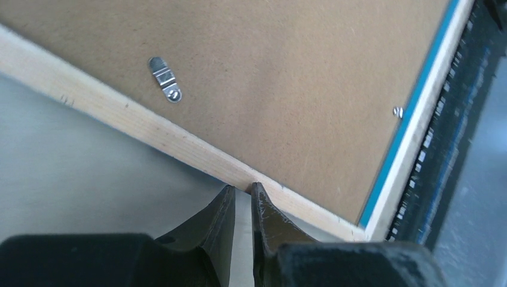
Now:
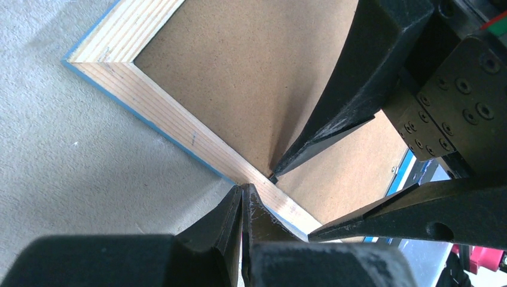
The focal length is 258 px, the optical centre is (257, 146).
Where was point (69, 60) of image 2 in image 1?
out of view
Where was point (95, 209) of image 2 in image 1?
[42, 223]
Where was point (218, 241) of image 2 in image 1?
on the gripper
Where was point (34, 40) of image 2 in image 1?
out of view
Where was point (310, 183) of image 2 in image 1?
[302, 148]
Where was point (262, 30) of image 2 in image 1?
out of view
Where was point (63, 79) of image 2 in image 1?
out of view
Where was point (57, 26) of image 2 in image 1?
out of view
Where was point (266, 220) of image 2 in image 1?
on the gripper
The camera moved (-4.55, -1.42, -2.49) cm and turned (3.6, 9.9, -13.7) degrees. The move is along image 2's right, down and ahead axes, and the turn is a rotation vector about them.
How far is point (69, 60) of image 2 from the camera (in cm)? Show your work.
Same point in image 1: out of view, so can't triangulate
Depth by eye ≈ 9.4 cm
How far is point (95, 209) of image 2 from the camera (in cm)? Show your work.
Same point in image 1: (42, 223)
Lens distortion: small
Without the rotation = (42, 223) rotated by (-3.6, -9.9, 13.7) degrees = (-70, 187)
Disparity in x = -70 − 95 = -165 px
Pixels from centre = -70 − 257 = -327 px
Depth = (focal length × move right − pixels from centre × move ahead) / disparity = (258 × (-4.55) − (-327) × (-2.49)) / (-165) = (-1173.9 − 814.23) / (-165) = -1988.13 / (-165) = 12.0 cm
